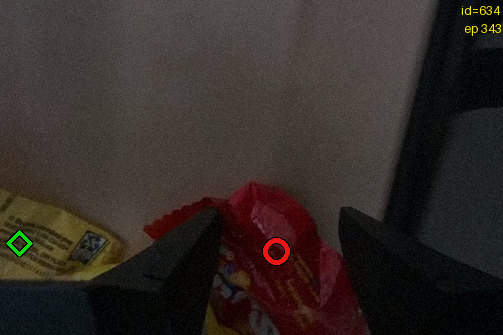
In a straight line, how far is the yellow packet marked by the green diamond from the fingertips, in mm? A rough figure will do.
90 millimetres
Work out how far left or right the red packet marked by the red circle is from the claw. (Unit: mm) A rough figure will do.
left 3 millimetres
